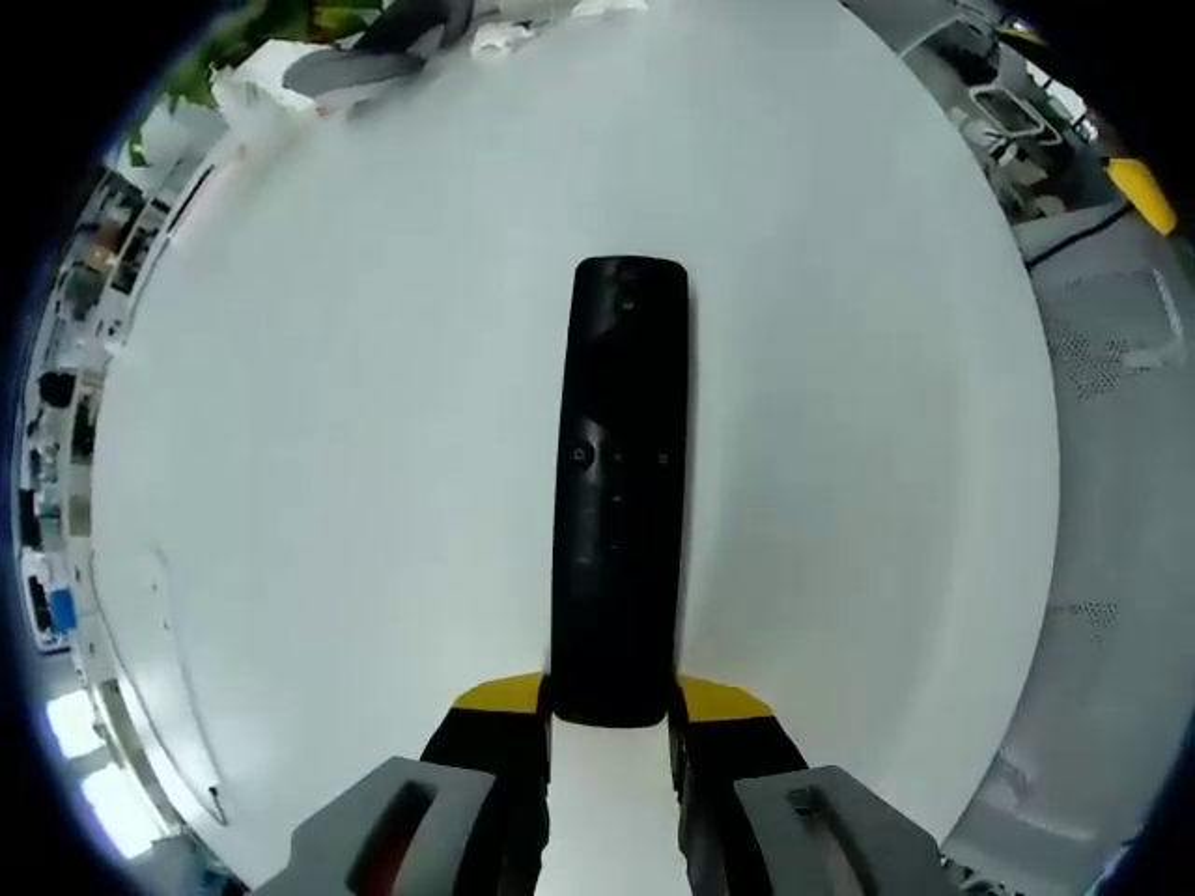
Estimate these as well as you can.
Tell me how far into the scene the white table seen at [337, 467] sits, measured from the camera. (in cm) approximately 13.6 centimeters
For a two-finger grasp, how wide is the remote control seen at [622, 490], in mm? approximately 37 millimeters
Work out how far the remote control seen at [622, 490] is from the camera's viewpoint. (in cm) approximately 10.8 centimeters
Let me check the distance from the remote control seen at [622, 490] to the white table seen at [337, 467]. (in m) approximately 0.123 meters
